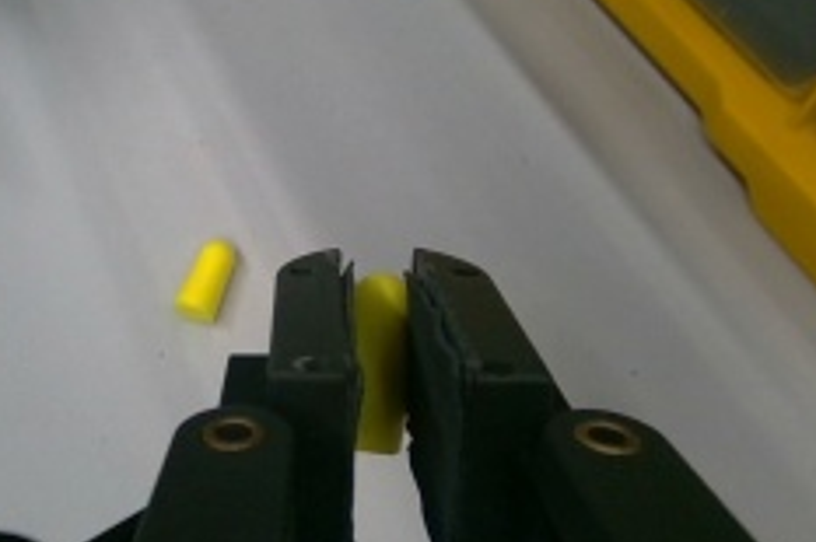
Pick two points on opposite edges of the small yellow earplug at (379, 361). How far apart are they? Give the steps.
Physical span ≈ 2.1 cm
Edges: (379, 274), (379, 452)
Apparent span = 452 - 274 = 178 px
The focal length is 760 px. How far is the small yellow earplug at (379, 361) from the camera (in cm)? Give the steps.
Depth = focal length · physical span / apparent span = 760 · 2.1 / 178 = 9.0 cm
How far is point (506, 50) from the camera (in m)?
0.255
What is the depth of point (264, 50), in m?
0.269
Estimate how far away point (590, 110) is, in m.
0.242
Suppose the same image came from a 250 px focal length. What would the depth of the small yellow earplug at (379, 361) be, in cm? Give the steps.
Depth = focal length · physical span / apparent span = 250 · 2.1 / 178 = 2.9 cm
